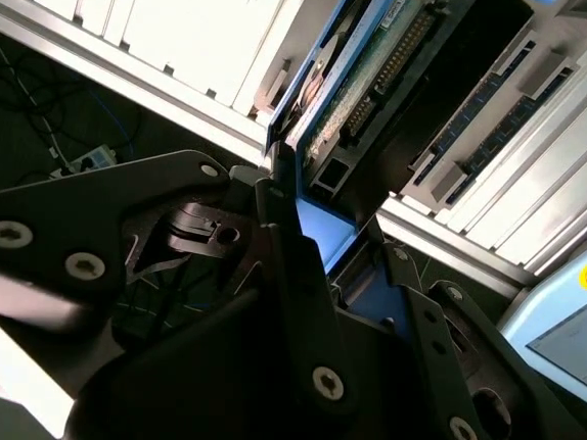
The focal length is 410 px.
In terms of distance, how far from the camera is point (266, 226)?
0.323 feet

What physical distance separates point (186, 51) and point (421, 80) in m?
0.276

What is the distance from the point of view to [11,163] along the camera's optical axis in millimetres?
1306

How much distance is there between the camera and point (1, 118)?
1.236 m

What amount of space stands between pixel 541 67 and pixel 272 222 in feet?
1.027

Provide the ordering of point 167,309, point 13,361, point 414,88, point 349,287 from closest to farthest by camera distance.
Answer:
point 13,361 → point 414,88 → point 349,287 → point 167,309

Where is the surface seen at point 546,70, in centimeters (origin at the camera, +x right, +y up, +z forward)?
(19.4, 11.5, 30.9)

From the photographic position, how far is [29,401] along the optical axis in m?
0.065

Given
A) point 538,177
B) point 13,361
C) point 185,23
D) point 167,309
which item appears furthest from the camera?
point 167,309

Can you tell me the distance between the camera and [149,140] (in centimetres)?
126.3

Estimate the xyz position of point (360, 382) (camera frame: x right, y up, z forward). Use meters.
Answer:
(0.013, -0.031, 0.077)

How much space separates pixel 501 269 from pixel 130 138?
1151 millimetres

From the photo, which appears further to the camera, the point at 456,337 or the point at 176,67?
the point at 176,67

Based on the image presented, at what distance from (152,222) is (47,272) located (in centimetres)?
3.1

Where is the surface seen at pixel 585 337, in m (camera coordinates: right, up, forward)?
(0.311, -0.125, 0.431)

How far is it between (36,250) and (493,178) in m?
0.393

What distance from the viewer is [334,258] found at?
13.3 centimetres

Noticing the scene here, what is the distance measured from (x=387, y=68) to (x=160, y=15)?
27.5 cm

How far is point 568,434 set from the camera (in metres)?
0.086

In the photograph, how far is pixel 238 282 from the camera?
10.1cm

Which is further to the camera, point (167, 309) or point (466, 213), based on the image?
point (167, 309)

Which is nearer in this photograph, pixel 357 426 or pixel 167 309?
pixel 357 426

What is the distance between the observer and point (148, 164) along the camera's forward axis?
0.323 ft
